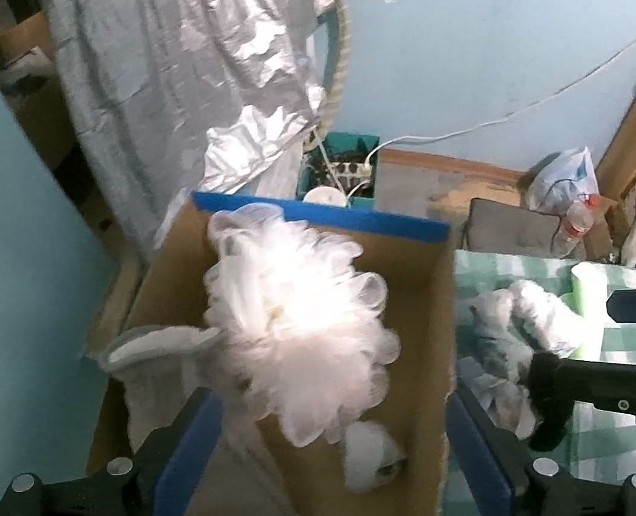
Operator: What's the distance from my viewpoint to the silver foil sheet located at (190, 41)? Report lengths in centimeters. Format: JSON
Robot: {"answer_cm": 34.4}
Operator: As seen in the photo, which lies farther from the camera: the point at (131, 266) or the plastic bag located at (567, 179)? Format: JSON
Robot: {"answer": "plastic bag located at (567, 179)"}
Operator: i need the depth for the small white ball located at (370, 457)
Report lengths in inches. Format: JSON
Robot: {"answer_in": 9.2}
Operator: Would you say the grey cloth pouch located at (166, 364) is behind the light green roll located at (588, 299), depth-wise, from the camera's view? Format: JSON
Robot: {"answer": false}
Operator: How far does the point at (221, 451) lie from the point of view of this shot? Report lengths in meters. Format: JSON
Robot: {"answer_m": 0.224}
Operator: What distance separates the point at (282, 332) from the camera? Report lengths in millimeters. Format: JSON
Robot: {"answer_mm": 235}
